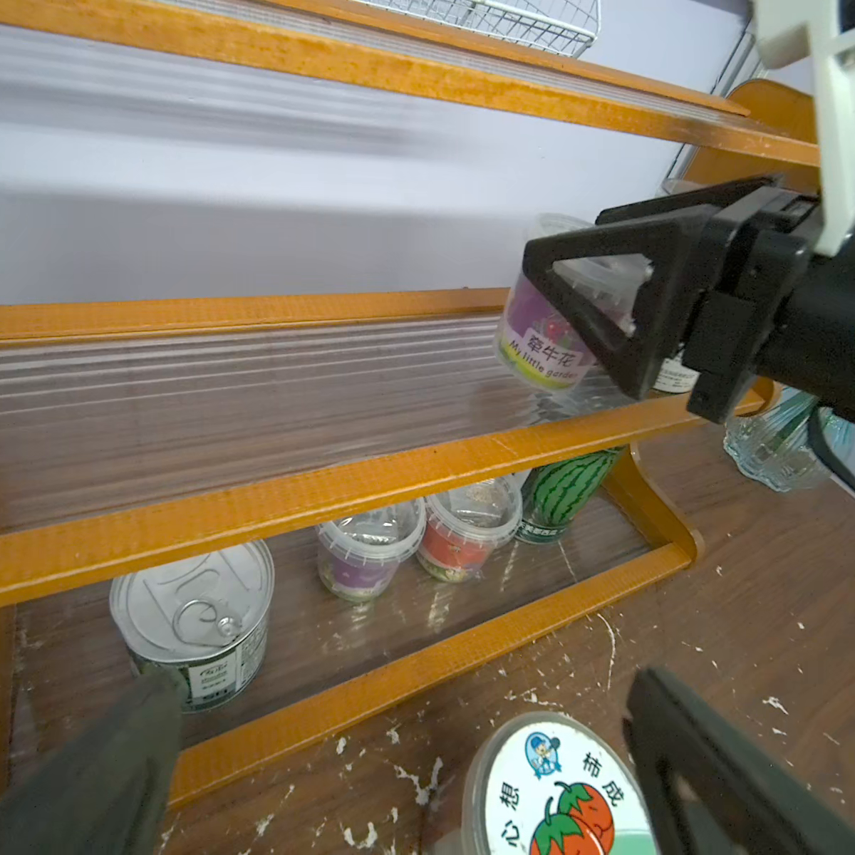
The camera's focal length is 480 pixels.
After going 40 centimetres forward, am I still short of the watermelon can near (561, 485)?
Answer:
No
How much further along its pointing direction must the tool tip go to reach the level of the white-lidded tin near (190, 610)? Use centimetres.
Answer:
10.6 centimetres
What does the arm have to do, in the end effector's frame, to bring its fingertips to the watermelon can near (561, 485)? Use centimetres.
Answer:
Right 11.5 centimetres, down 10.3 centimetres and forward 22.2 centimetres
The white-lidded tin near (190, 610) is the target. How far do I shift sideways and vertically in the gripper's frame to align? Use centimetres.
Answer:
Left 10.0 centimetres and down 9.3 centimetres
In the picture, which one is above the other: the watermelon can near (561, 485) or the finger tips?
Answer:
The watermelon can near (561, 485)
